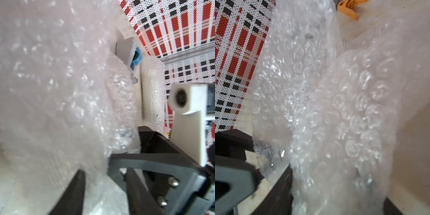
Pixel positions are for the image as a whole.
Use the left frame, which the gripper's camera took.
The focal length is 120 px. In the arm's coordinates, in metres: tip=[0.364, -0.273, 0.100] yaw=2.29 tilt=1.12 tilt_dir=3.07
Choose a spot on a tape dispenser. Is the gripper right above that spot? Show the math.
Tape dispenser: at (126, 50)
Spot straight below the gripper: (44, 161)
Gap right in the picture ≈ 0.174 m
Gap up in the picture ≈ 0.224 m
Picture right, in the arm's axes = (cos(yaw), sin(yaw)) = (cos(2.29), sin(2.29)) = (-0.659, 0.752)
Picture up, in the arm's axes = (-sin(yaw), cos(yaw)) = (-0.752, -0.659)
Move = gap right * picture right + gap up * picture up = 0.174 * (-0.659, 0.752) + 0.224 * (-0.752, -0.659) = (-0.283, -0.017) m
New position = tip + move = (0.364, -0.273) + (-0.283, -0.017) = (0.081, -0.290) m
Distance to move = sqrt((-0.283)^2 + (-0.017)^2) = 0.284 m
Lined up (within 0.02 m)? 0.284 >= 0.02, so no
